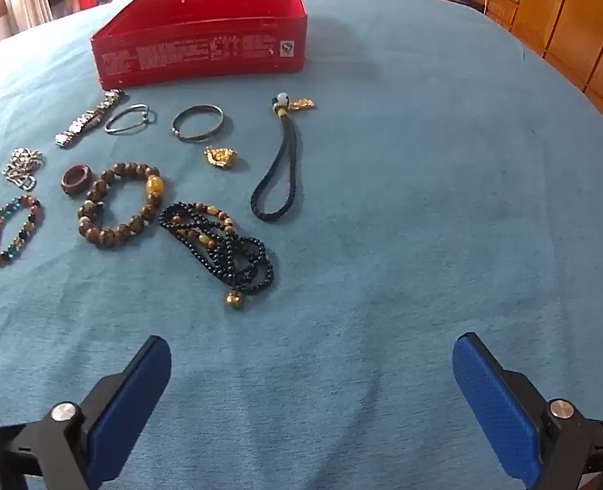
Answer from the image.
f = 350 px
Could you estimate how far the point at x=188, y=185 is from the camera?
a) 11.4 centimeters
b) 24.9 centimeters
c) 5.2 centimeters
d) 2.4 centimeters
b) 24.9 centimeters
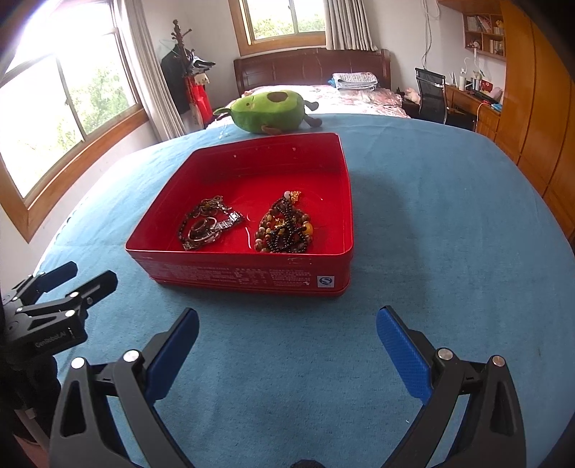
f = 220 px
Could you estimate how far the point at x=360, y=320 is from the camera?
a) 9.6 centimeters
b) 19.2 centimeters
b) 19.2 centimeters
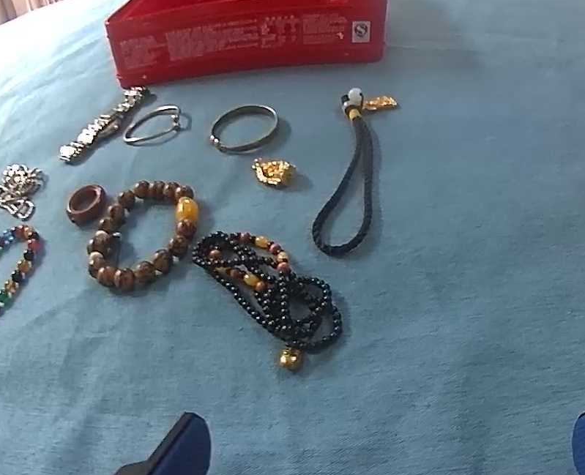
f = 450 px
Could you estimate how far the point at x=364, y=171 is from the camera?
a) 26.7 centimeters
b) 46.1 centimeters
a) 26.7 centimeters
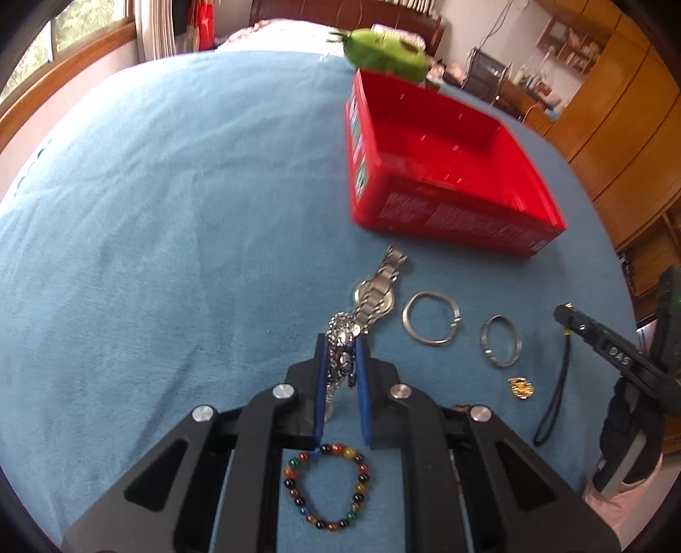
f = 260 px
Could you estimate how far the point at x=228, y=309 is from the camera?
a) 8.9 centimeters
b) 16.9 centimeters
b) 16.9 centimeters
